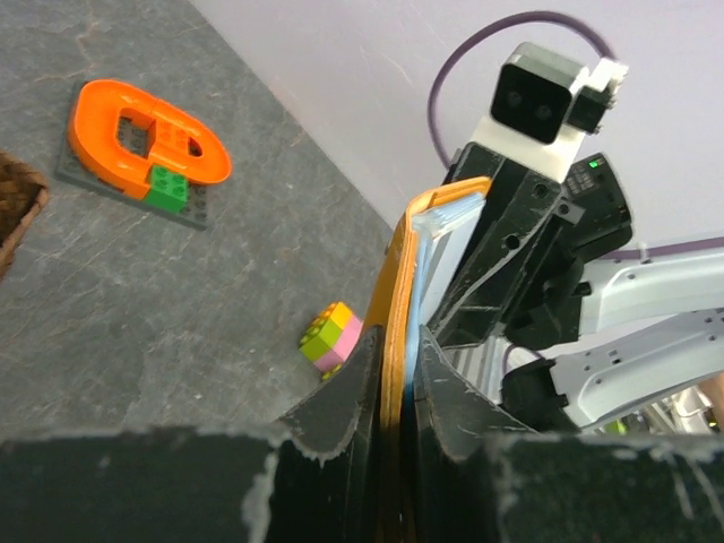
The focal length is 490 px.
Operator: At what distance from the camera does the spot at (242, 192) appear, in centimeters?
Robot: about 56.4cm
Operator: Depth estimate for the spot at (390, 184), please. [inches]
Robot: about 31.2in
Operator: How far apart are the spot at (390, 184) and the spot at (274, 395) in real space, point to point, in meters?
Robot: about 0.451m
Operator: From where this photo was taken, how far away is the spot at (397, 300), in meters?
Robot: about 0.122m
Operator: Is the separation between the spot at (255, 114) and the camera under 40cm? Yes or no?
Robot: no
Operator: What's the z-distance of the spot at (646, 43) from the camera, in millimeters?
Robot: about 598mm
